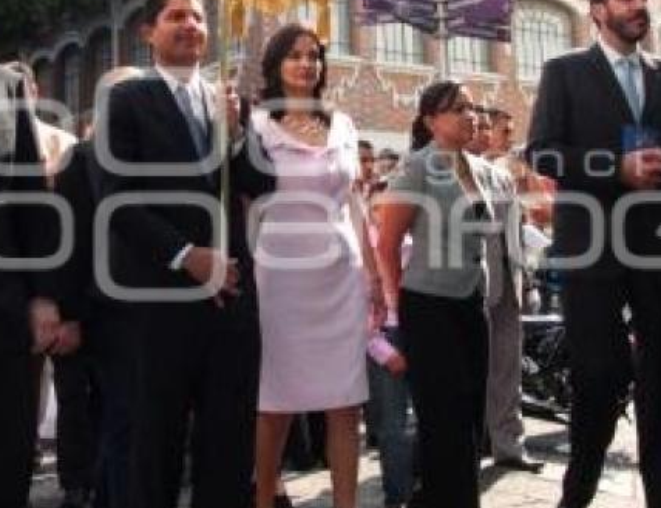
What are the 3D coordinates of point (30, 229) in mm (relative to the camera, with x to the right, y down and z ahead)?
(-893, -77, 3424)

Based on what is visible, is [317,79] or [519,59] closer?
[317,79]

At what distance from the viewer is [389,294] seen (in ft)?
14.4

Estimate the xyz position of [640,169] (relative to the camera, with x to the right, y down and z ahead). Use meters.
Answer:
(1.10, -0.30, 3.93)

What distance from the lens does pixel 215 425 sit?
359cm

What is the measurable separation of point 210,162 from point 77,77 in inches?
947

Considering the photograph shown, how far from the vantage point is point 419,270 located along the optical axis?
13.8 ft

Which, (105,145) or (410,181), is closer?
(105,145)

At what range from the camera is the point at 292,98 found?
4.03 m

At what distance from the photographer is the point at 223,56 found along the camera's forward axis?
375 cm

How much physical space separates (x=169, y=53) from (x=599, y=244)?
170cm

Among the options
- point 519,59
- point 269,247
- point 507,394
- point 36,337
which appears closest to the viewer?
point 36,337

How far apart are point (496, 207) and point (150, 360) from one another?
2692 millimetres

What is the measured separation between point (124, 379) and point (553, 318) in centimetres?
501

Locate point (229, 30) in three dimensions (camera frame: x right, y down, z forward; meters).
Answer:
(-0.37, -0.82, 4.10)

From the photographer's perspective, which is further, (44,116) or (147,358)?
(44,116)

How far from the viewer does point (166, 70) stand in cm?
376

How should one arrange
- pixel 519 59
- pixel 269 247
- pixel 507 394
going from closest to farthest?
1. pixel 269 247
2. pixel 507 394
3. pixel 519 59

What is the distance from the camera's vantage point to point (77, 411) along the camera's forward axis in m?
5.45

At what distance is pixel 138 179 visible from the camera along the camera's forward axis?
361 cm

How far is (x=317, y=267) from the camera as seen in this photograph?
392 cm

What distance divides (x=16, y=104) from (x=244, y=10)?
44.3 inches

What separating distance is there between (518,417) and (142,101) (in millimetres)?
3227
